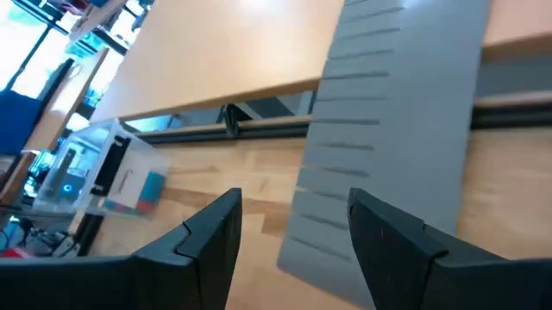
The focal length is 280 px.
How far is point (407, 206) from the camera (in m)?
0.287
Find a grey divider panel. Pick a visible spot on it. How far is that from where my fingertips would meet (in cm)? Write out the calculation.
Where the fingertips would meet: at (300, 200), depth ≈ 10.9 cm
Grey divider panel: at (392, 112), depth ≈ 32.7 cm
Forward = object depth - fingertip depth = 32.7 - 10.9 = 21.8 cm
Right of the fingertips ≈ 13.0 cm
Down from the fingertips ≈ -6.6 cm
Straight-line distance = sqrt(forward^2 + right^2 + down^2) = sqrt(21.8^2 + 13.0^2 + (-6.6)^2) = 26.2 cm
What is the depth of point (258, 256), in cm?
38.8
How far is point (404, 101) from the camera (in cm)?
32.1
